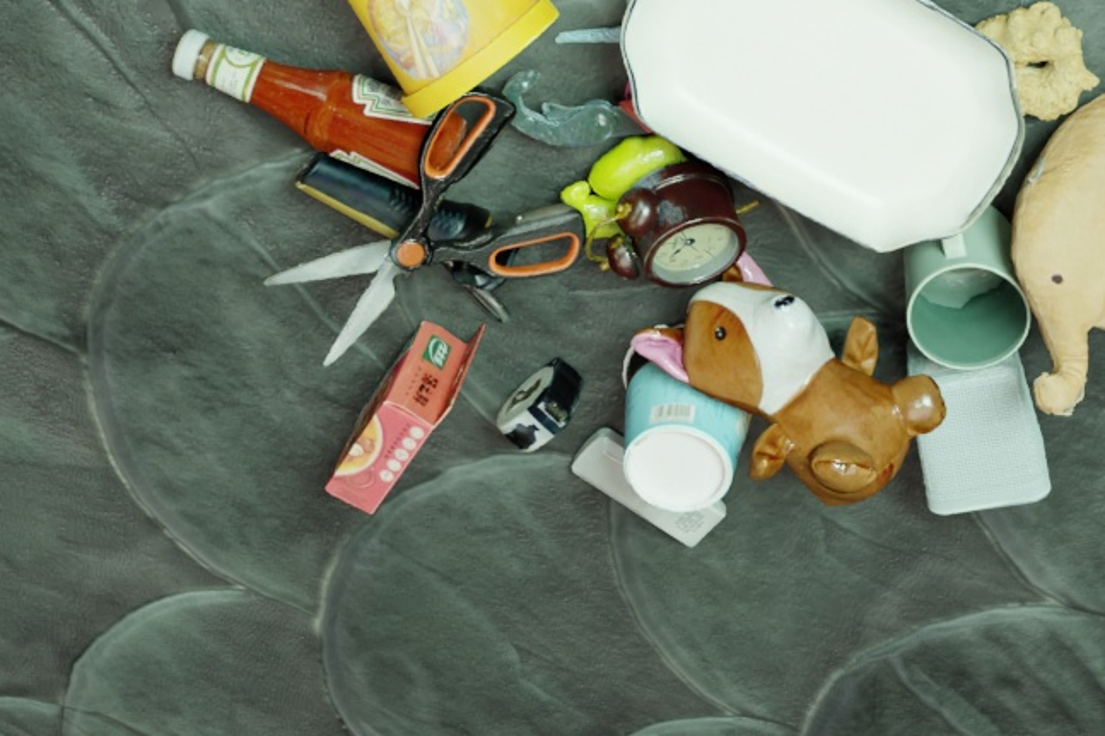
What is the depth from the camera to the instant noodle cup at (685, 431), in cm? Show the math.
Edges: (680, 328), (680, 513)
Physical span across the view ≈ 13.8 cm
Apparent span = 513 − 328 = 185 px
Focal length ≈ 1570 px
Depth = focal length × physical span ÷ apparent span = 1570 × 13.8 ÷ 185 = 117.1 cm
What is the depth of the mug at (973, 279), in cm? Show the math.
Edges: (988, 207), (988, 367)
Physical span across the view ≈ 11.0 cm
Apparent span = 367 − 207 = 160 px
Depth = focal length × physical span ÷ apparent span = 1570 × 11.0 ÷ 160 = 107.9 cm
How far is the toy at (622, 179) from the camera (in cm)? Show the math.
Edges: (585, 237), (681, 151)
Physical span across the view ≈ 9.2 cm
Apparent span = √((681 − 585)² + (237 − 151)²) = 129 px
Depth = focal length × physical span ÷ apparent span = 1570 × 9.2 ÷ 129 = 112.0 cm
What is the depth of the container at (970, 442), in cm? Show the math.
Edges: (910, 347), (1046, 496)
Physical span across the view ≈ 14.8 cm
Apparent span = √((1046 − 910)² + (496 − 347)²) = 202 px
Depth = focal length × physical span ÷ apparent span = 1570 × 14.8 ÷ 202 = 115.0 cm
